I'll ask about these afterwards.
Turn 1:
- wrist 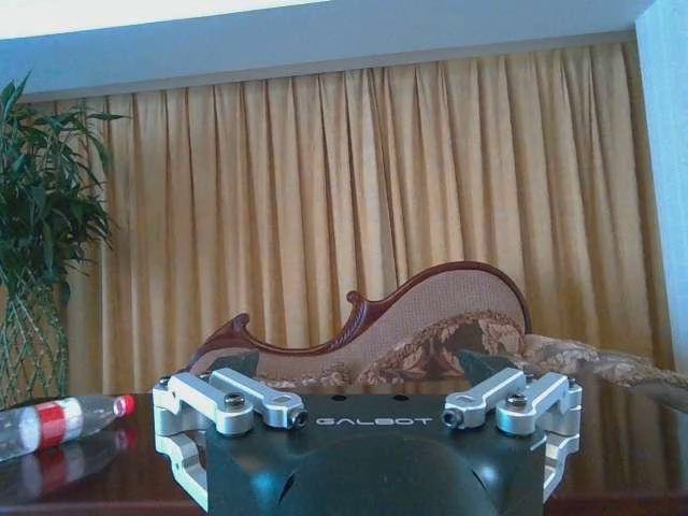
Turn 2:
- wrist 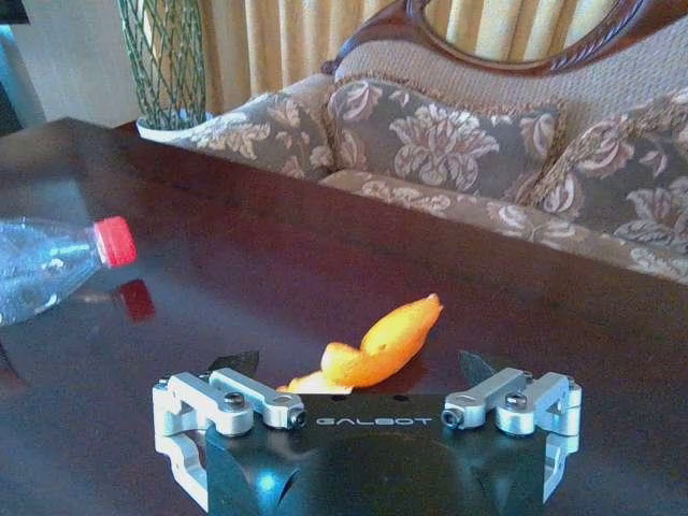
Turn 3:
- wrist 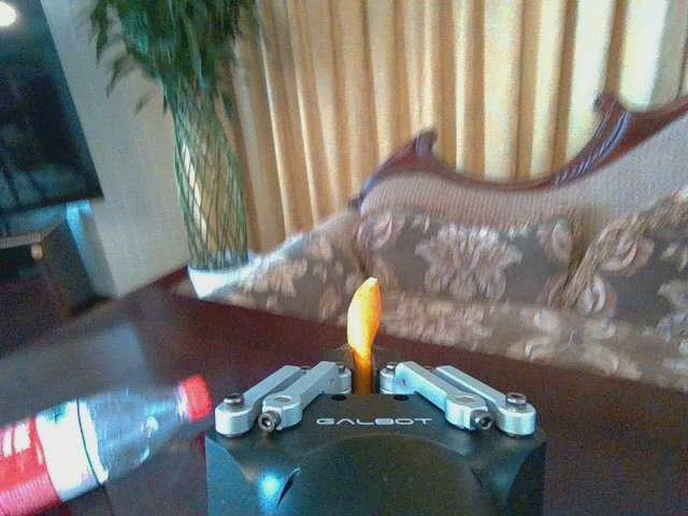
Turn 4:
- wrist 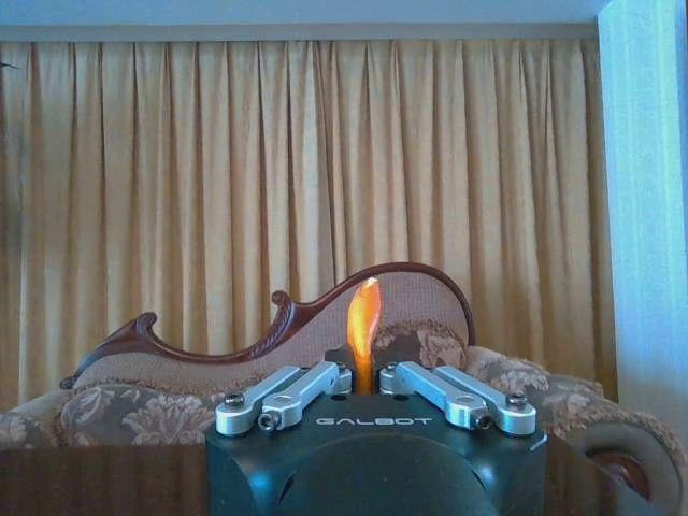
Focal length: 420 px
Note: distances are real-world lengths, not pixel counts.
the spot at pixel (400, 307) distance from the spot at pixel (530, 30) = 179 cm
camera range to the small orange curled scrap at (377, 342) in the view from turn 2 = 23 cm
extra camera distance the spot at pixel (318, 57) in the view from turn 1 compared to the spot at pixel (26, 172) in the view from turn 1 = 41 cm
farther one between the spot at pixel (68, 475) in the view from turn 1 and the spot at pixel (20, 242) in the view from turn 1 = the spot at pixel (20, 242) in the view from turn 1
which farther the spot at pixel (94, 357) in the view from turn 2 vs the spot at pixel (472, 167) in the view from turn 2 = the spot at pixel (472, 167) in the view from turn 2
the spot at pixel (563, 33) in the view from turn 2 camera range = 163 cm
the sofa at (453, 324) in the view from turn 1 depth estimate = 173 cm
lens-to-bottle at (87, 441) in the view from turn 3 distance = 30 cm
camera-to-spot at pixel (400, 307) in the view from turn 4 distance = 171 cm
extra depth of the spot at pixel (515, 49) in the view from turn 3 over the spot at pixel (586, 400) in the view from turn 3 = 140 cm
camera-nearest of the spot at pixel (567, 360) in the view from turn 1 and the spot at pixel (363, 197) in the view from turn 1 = the spot at pixel (567, 360) in the view from turn 1
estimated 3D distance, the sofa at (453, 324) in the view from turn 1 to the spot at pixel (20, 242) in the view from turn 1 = 196 cm
